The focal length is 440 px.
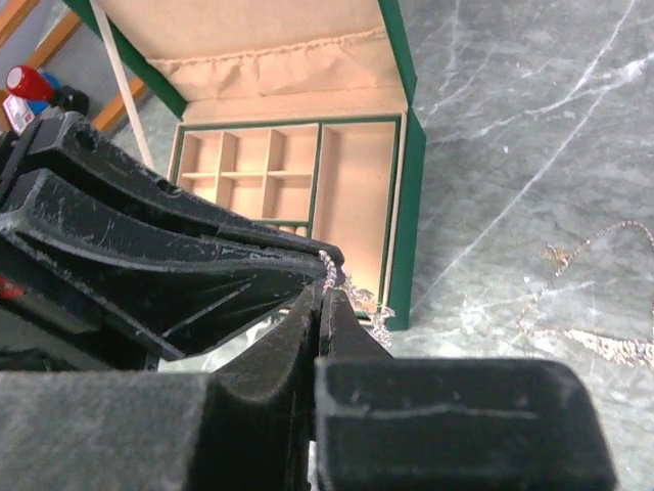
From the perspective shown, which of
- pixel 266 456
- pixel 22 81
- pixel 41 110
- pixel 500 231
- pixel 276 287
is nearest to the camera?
pixel 266 456

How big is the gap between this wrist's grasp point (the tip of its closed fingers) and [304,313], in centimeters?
3.6

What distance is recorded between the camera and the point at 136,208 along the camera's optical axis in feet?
0.539

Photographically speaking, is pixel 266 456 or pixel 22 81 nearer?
pixel 266 456

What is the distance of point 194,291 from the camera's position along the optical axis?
0.185 m

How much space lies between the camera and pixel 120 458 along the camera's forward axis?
0.100 feet

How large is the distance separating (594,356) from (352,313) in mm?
282

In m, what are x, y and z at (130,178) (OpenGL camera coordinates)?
(-0.072, 0.024, -0.164)

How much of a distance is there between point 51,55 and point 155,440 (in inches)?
28.12

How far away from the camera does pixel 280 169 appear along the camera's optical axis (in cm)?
39.7

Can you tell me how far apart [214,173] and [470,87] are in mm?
242

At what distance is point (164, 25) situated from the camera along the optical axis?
345 millimetres

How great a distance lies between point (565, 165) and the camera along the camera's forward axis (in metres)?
0.342

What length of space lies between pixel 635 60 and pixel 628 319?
0.200 m

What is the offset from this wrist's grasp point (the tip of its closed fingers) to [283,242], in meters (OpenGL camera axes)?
(-0.018, 0.019, -0.037)

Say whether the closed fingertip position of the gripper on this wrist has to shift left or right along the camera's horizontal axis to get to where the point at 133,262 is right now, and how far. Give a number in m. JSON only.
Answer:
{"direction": "left", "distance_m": 0.064}

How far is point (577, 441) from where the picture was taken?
0.097ft

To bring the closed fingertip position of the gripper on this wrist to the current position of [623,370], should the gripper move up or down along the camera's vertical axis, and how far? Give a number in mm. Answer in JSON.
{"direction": "down", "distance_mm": 71}

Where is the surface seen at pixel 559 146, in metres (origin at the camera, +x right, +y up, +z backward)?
(0.186, 0.079, -0.345)

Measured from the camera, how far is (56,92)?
529mm

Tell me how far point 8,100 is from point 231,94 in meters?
0.382

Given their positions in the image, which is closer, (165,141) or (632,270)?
(632,270)

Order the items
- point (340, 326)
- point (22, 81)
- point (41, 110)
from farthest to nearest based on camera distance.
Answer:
1. point (41, 110)
2. point (22, 81)
3. point (340, 326)

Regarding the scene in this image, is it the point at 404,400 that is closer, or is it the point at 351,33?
the point at 404,400

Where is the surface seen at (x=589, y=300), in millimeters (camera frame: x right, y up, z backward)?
(195, -41, -321)

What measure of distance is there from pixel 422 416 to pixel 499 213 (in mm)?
354

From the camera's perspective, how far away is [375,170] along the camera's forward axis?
1.175 ft
